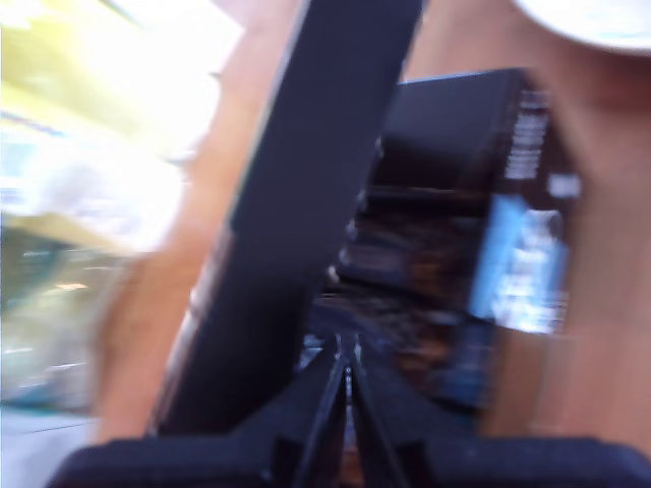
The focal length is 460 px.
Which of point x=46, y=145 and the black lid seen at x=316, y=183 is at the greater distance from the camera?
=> point x=46, y=145
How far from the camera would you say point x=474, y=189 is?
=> 16.8 cm
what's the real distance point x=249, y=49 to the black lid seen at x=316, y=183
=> 38.6 cm
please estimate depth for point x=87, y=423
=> 43.3 cm
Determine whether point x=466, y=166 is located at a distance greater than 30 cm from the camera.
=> no
